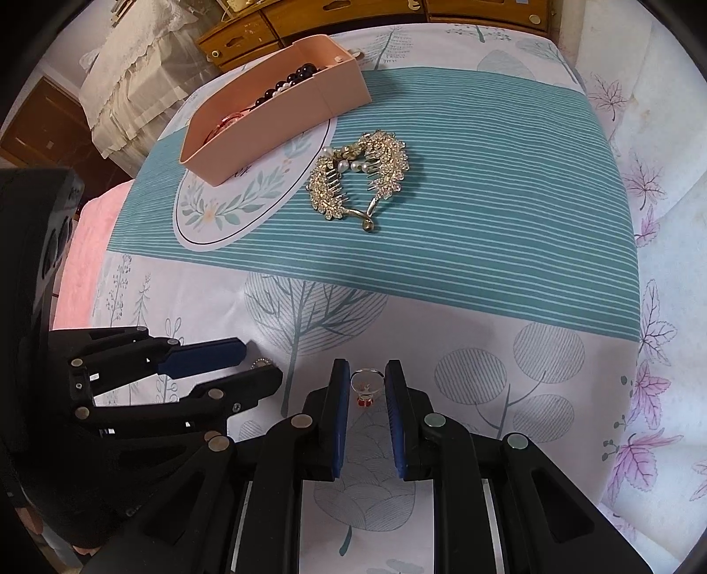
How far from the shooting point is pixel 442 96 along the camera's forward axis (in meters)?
0.17

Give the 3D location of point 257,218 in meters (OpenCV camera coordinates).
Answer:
(-0.082, -0.065, 0.188)

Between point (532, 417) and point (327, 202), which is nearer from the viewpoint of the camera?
point (532, 417)

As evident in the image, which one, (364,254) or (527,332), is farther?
(364,254)

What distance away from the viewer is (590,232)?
0.12 m

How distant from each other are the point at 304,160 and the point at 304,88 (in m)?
0.06

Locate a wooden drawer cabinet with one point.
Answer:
[353,17]

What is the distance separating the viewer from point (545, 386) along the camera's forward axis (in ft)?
0.37

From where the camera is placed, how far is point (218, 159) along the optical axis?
0.19 m

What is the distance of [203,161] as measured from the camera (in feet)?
0.60

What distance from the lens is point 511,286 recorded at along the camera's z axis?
12.9cm

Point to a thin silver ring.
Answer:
[365, 382]

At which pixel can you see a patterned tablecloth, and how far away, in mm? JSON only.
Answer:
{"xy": [486, 264], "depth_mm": 136}

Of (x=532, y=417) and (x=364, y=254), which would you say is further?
(x=364, y=254)

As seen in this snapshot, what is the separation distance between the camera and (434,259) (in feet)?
0.47

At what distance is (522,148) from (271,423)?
249mm

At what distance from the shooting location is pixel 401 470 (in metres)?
0.07

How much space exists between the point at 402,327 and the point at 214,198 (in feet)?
0.68

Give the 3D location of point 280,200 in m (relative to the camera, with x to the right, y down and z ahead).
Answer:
(-0.063, -0.078, 0.186)

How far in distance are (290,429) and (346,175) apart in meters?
0.16
